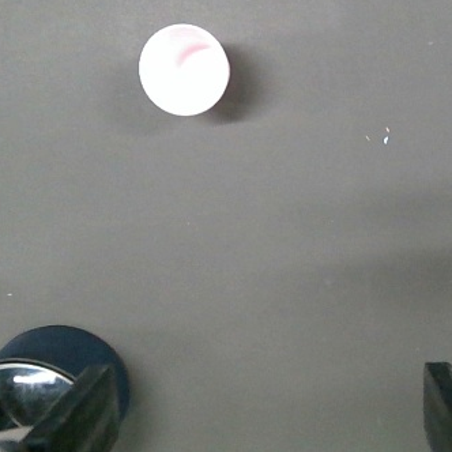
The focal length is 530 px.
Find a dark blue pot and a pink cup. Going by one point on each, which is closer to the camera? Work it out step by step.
Dark blue pot: pixel (56, 354), depth ≈ 55.7 cm
Pink cup: pixel (184, 71), depth ≈ 47.1 cm
Comparison: 47.1 < 55.7
Closer: pink cup
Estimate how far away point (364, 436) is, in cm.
63.0
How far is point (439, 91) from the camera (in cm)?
53.5
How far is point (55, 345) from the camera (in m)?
0.57
